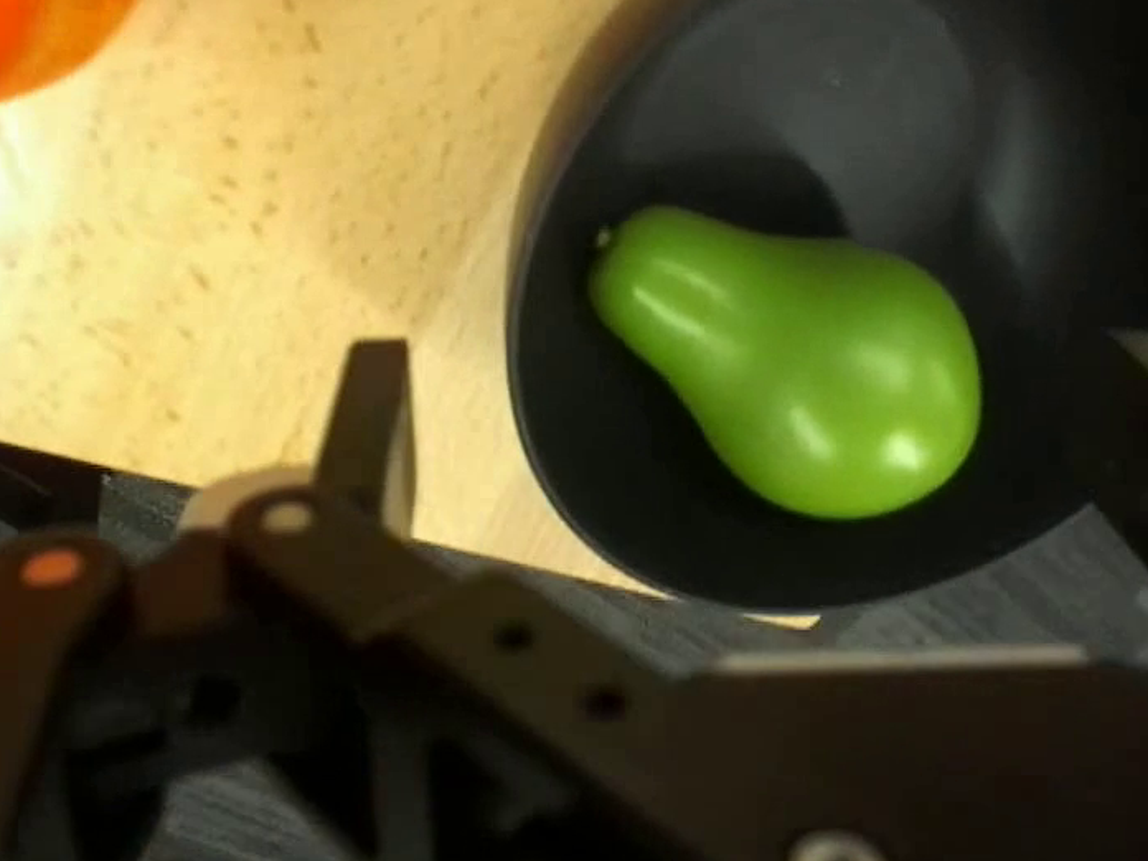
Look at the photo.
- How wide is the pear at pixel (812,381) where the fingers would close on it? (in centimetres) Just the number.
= 8.3
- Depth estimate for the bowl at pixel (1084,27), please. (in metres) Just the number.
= 0.268
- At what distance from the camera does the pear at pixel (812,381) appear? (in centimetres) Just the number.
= 26.1
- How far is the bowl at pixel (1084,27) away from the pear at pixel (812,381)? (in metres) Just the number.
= 0.100
